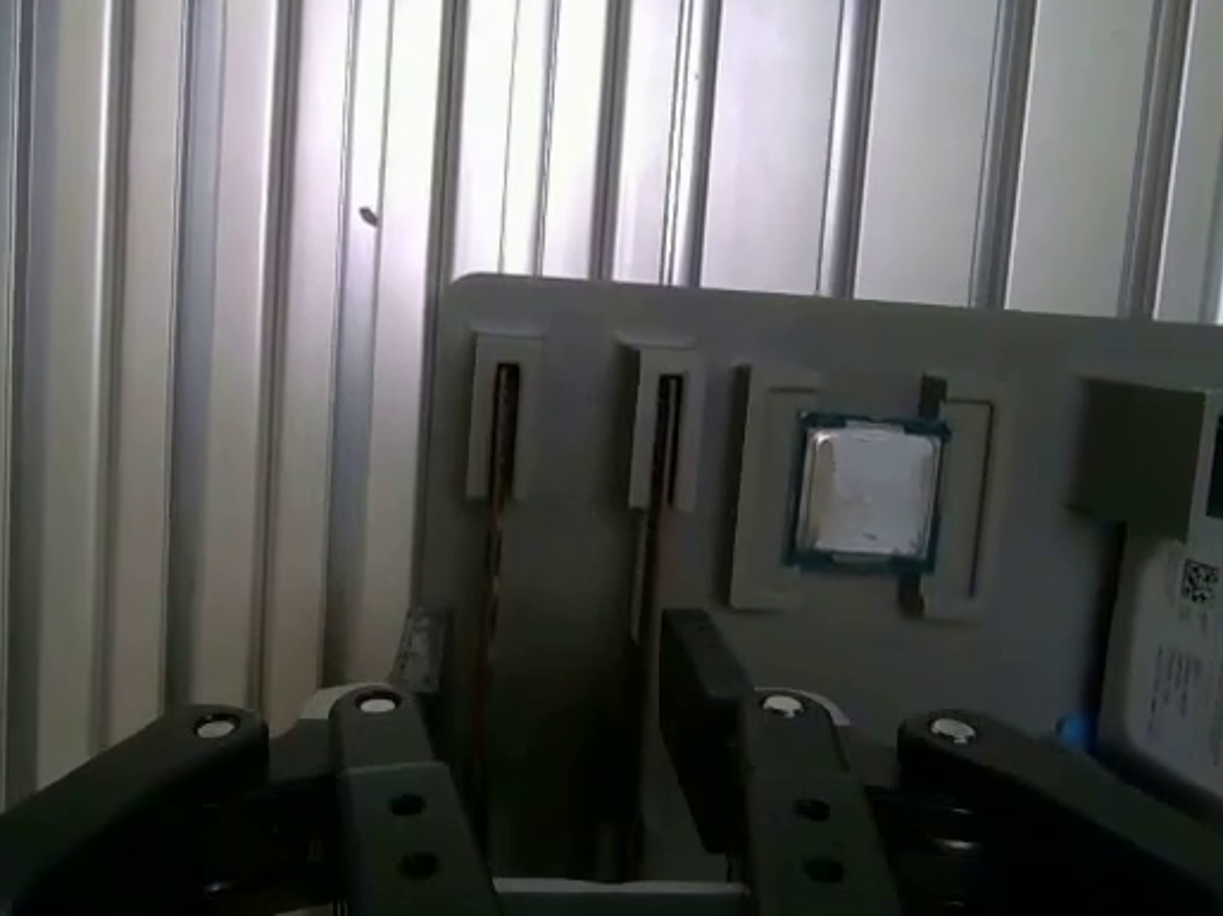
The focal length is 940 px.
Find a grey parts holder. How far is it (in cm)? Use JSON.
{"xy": [993, 626], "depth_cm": 23.4}
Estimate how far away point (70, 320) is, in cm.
23.0
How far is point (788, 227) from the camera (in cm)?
23.2
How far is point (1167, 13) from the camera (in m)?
0.23
